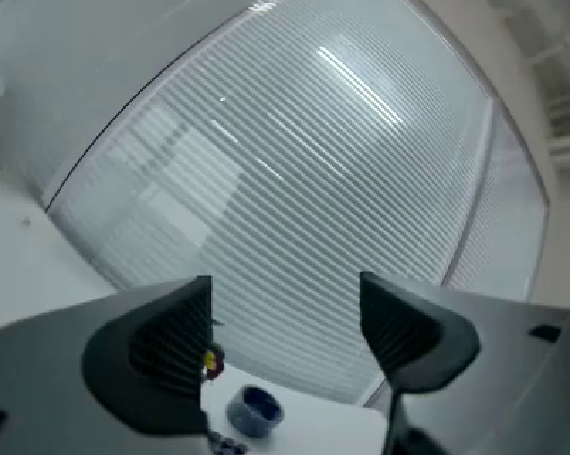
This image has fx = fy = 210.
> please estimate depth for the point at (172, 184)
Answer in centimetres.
Around 42.3 centimetres.
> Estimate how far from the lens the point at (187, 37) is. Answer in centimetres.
About 37.1 centimetres.
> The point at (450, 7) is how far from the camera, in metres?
It's 0.549 metres away.
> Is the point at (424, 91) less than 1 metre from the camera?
Yes.
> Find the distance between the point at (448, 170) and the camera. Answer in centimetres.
62.4 centimetres.
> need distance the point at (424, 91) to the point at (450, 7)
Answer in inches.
I'd say 28.3 inches.
